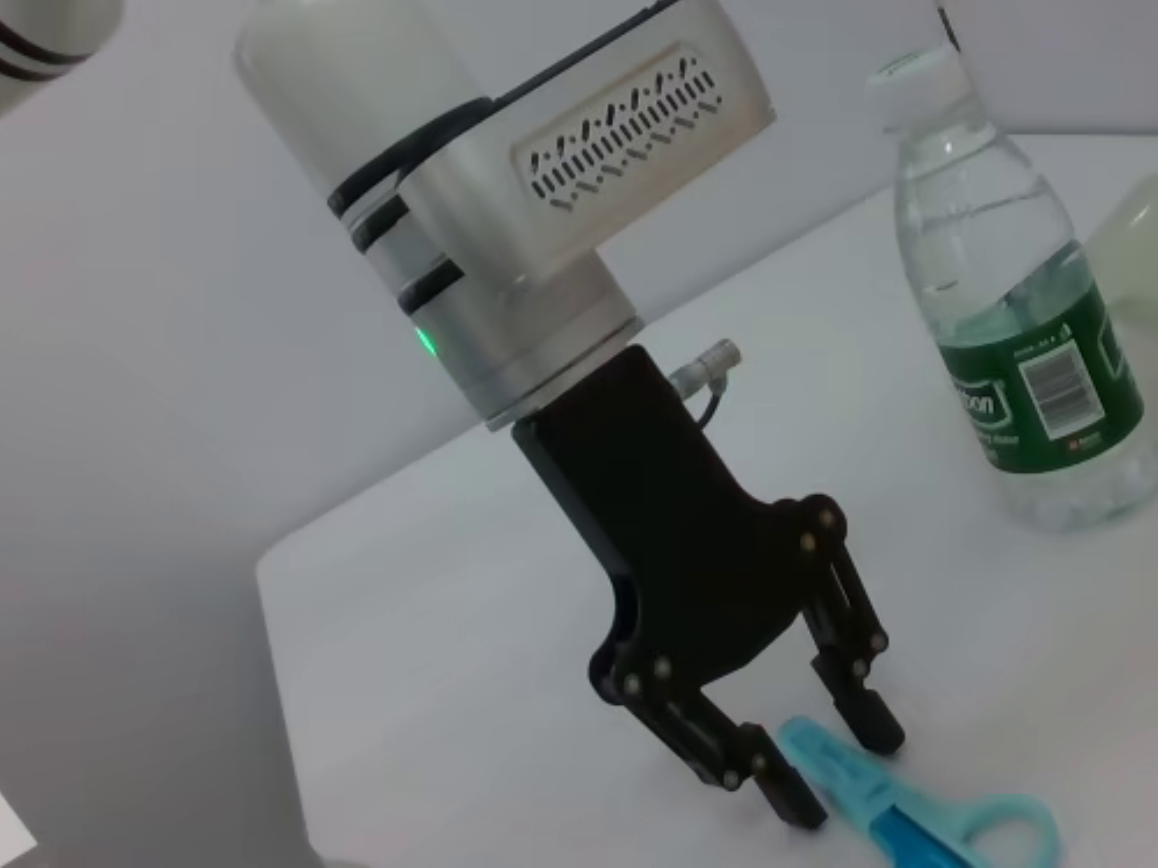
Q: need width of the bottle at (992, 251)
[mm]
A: About 57 mm
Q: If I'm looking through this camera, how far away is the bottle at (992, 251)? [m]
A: About 0.475 m
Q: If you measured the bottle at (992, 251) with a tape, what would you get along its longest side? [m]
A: About 0.178 m
